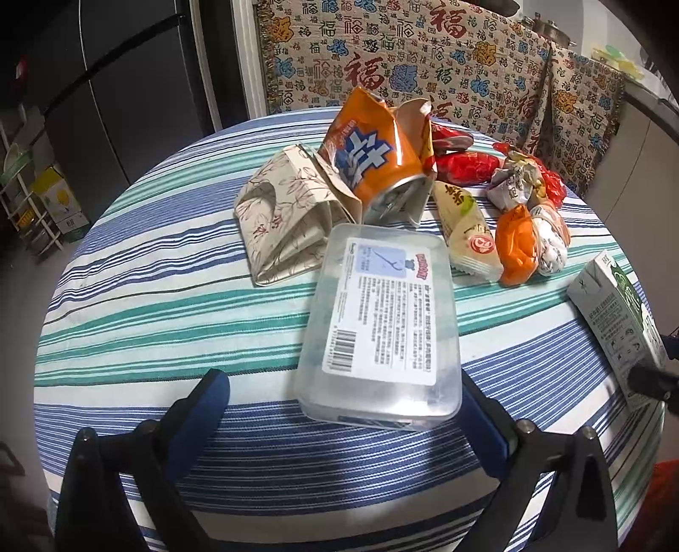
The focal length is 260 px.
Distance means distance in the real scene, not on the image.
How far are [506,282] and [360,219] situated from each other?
0.347ft

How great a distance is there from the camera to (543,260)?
0.441ft

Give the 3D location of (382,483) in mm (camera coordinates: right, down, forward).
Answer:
(22, 87, 93)

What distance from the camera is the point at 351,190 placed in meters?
0.142

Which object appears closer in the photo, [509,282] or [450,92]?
[509,282]

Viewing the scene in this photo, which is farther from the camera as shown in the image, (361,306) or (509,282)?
(509,282)

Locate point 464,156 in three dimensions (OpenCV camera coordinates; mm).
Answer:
(117, -122, 190)

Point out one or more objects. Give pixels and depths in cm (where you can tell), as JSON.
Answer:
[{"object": "carton", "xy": [614, 323]}, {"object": "folded floral paper bag", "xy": [284, 212], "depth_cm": 13.6}, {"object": "crushed orange can", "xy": [378, 157], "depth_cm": 13.1}, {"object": "clear plastic box", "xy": [378, 331]}, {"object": "striped tablecloth", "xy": [169, 297], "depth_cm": 15.2}]

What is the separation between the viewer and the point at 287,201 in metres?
0.136

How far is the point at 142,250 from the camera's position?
7.13 inches

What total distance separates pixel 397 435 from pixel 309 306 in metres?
0.084

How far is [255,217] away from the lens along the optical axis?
156 mm

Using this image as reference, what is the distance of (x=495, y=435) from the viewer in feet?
0.215

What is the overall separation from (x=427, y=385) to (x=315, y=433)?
0.187 feet

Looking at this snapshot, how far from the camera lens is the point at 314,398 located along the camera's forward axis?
8.7 centimetres

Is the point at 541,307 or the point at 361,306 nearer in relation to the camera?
the point at 361,306

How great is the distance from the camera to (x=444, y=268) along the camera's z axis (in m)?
0.116

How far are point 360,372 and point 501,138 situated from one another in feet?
3.519
